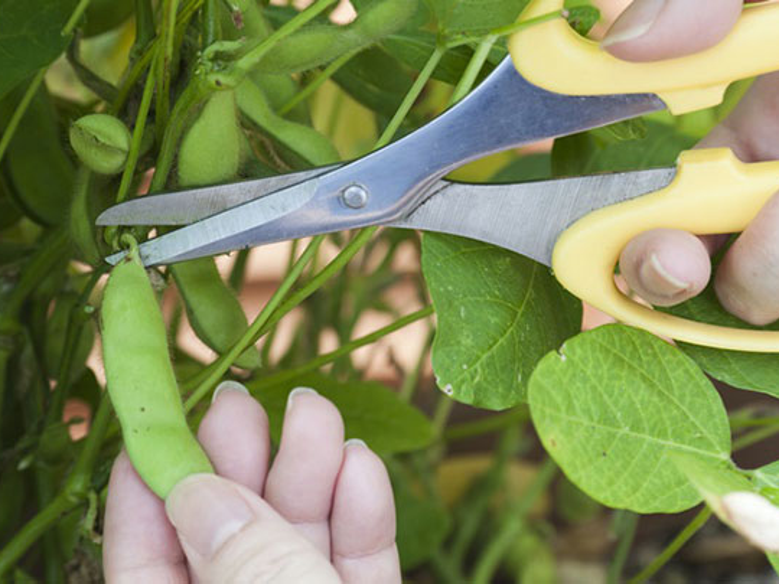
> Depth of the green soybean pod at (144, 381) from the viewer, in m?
around 0.331 m
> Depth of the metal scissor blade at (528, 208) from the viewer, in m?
around 0.364 m
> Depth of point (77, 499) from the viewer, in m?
around 0.366 m
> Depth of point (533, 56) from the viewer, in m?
around 0.349 m
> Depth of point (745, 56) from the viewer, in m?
around 0.349 m
